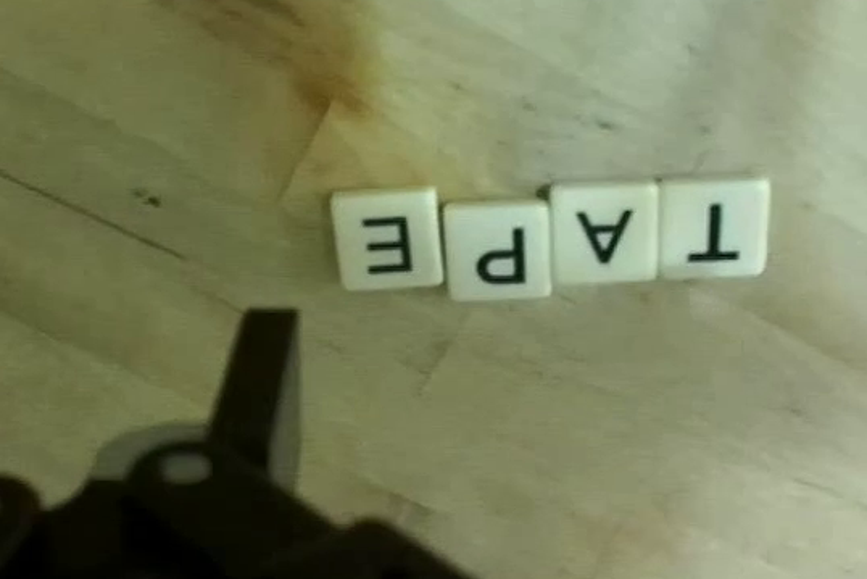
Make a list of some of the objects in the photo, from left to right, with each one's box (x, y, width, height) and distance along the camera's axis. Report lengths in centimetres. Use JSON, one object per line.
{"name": "white letter tile", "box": [330, 187, 115, 105], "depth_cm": 21.3}
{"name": "white letter tile", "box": [443, 200, 108, 102], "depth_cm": 21.1}
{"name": "white letter tile", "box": [550, 179, 109, 106], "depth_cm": 20.9}
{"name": "white letter tile", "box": [659, 177, 111, 102], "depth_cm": 20.8}

